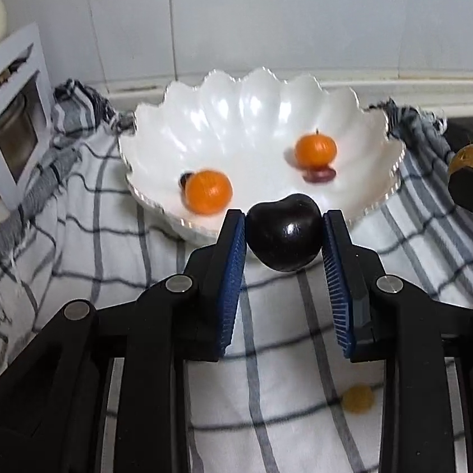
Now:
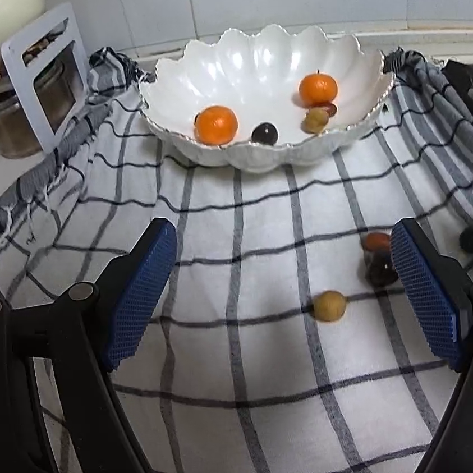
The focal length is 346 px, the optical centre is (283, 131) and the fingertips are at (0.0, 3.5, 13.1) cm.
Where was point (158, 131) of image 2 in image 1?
[143, 200]
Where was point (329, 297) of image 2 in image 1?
[357, 388]
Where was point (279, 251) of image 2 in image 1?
[295, 342]
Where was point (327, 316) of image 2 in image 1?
[357, 407]
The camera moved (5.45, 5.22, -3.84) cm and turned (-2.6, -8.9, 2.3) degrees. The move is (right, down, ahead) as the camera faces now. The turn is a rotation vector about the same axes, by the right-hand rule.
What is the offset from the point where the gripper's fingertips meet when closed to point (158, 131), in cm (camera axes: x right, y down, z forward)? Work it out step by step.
Same point in image 1: (143, 200)
Lens distortion: too large to triangulate
Depth ≈ 31.2 cm
Right of the camera ≈ -11.8 cm
Down from the camera ≈ 0.0 cm
From the fingertips = (right, down, depth) - fingertips = (-11.8, 0.0, 31.2) - (0.0, 3.5, 13.1) = (-11.8, -3.5, 18.1) cm
If I closed now, would that point be between the fingertips? no
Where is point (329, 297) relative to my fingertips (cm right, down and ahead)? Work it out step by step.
Same point in image 1: (357, 388)
Lens distortion: too large to triangulate
Depth ≈ 21.4 cm
Right of the camera ≈ 3.1 cm
Down from the camera ≈ 11.2 cm
From the fingertips = (right, down, depth) - fingertips = (3.1, 11.2, 21.4) - (0.0, 3.5, 13.1) = (3.1, 7.7, 8.3) cm
If I closed now, would that point be between the fingertips? no
